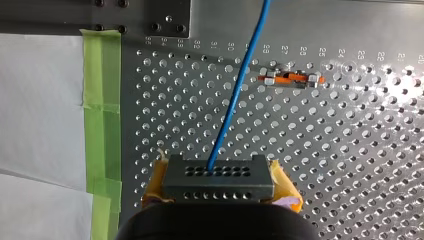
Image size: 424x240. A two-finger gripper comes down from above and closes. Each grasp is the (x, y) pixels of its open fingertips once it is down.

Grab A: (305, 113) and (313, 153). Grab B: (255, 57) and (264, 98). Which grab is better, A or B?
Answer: B

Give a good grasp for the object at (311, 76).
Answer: [[283, 99], [289, 55]]

